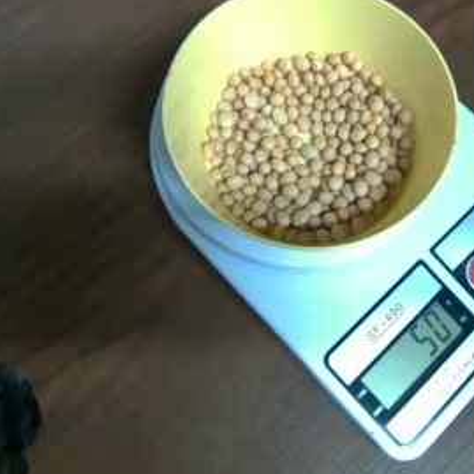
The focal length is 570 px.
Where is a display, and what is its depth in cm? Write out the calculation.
Position in the image: (430, 333)
Edge pixels: (373, 394), (451, 314)
Size in the image = sqrt((451 - 373)^2 + (394 - 314)^2) = 112 px
Real size: about 5.3 cm
Distance = focal length * real size / size in the image = 570 * 5.3 / 112 = 27.0 cm
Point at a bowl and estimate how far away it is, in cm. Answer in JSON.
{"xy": [293, 16], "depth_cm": 26.7}
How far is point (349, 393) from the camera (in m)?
0.26
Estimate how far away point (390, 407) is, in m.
0.26
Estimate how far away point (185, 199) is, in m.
0.27
